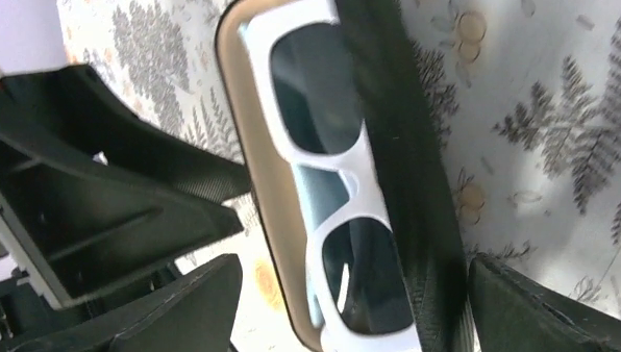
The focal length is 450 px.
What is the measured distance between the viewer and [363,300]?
175mm

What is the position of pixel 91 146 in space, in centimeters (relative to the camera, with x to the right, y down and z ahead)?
(-12.0, -1.6, 26.3)

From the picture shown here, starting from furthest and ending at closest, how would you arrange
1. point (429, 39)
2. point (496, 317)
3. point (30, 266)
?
point (30, 266) → point (429, 39) → point (496, 317)

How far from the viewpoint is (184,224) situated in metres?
0.21

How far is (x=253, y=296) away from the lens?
1.129ft

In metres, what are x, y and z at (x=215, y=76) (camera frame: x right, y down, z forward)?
(-0.061, -0.064, 0.304)

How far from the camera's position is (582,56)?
4.87 inches

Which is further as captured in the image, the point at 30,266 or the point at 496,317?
the point at 30,266

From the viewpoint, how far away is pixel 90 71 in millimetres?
267

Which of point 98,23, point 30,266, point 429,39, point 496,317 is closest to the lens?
point 496,317

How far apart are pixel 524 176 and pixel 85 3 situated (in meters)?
0.48

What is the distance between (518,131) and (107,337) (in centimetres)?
13.0

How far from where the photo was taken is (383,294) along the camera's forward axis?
0.17 m

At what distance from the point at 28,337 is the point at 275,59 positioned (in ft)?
1.29

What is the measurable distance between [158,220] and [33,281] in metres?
0.06

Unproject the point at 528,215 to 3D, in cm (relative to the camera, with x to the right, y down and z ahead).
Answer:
(7.5, 1.3, 14.8)

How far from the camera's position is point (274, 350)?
34.0 centimetres

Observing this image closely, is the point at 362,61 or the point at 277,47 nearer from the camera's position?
the point at 362,61

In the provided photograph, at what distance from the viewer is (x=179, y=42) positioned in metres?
0.33

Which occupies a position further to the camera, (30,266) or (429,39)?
(30,266)

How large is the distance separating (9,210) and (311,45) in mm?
136

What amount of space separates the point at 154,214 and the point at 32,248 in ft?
0.16

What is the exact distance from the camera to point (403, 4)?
170 millimetres
